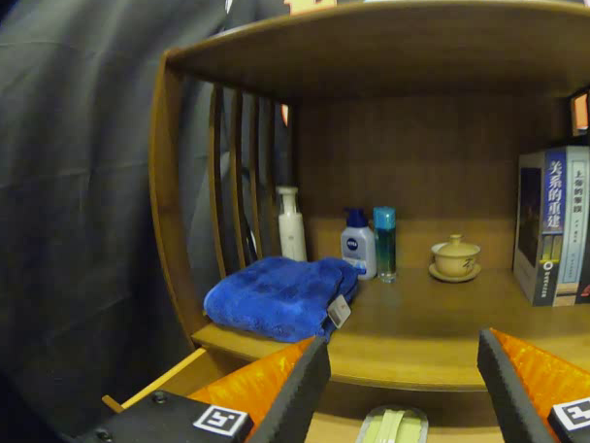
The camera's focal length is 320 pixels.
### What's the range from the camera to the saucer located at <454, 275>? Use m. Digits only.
0.499

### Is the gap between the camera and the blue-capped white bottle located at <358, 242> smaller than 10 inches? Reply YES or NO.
NO

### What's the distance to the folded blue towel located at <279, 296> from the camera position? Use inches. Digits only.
15.7

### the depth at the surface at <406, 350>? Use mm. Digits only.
325

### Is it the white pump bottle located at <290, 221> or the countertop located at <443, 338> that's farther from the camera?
white pump bottle

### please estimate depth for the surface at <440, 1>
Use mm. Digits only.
198

